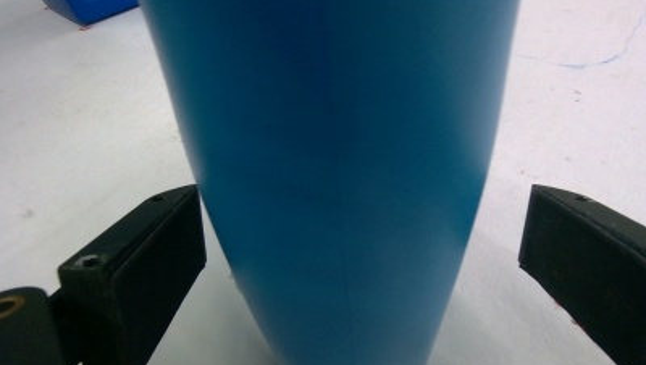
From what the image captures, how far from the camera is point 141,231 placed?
2.72 inches

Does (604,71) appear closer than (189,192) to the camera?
No

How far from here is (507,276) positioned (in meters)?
0.12

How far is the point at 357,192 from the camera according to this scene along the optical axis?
1.95 inches

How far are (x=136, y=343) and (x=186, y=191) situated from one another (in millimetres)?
35

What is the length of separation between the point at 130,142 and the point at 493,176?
19.1 centimetres

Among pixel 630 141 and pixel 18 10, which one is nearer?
pixel 630 141

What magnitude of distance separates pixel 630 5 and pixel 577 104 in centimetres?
14.2

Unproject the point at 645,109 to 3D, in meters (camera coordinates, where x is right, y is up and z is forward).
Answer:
(0.165, 0.038, 0.175)

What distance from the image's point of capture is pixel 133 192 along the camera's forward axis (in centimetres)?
17.1

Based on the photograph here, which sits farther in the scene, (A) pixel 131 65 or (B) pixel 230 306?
(A) pixel 131 65

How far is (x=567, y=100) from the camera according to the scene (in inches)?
7.29

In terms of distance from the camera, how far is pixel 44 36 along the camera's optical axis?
31.7 centimetres

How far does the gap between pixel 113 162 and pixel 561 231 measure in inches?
7.88

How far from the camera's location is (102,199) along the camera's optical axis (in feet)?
0.56

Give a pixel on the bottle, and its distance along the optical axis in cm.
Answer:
(330, 162), 4.7 cm

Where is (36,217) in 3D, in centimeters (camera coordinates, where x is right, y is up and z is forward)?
(-13.5, -1.6, 16.7)

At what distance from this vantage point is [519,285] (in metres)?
0.12
